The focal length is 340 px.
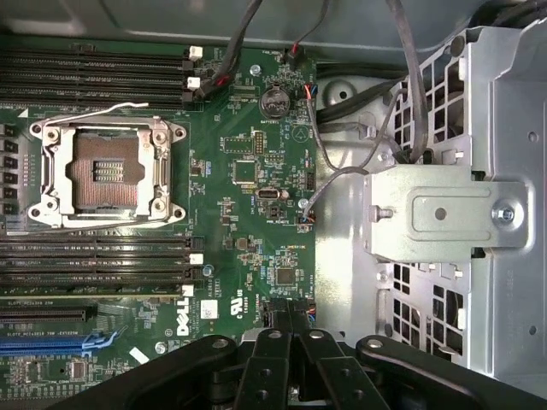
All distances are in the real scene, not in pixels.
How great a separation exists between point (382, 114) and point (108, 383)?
25.8 centimetres

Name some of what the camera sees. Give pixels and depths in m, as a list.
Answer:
- motherboard (256, 171): 0.240 m
- open processor socket (107, 171): 0.227 m
- metal bracket (444, 213): 0.169 m

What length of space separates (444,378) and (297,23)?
0.691 ft

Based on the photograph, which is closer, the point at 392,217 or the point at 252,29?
the point at 392,217

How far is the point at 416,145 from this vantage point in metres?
0.17

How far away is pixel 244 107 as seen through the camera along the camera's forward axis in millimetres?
239

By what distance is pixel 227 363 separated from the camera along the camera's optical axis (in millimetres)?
97

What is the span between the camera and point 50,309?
0.725 feet

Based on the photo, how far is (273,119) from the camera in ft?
0.79

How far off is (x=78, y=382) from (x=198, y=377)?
0.19 meters

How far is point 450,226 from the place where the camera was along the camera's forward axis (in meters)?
0.17

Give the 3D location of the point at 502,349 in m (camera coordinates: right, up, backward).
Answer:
(0.121, -0.074, -0.175)

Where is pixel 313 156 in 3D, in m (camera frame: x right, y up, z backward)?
(0.029, 0.038, -0.244)

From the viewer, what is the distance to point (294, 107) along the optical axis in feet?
0.80

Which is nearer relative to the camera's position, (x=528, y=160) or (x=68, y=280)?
(x=528, y=160)

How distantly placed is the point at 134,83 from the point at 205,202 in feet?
0.31

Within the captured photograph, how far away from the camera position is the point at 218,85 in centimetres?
21.7
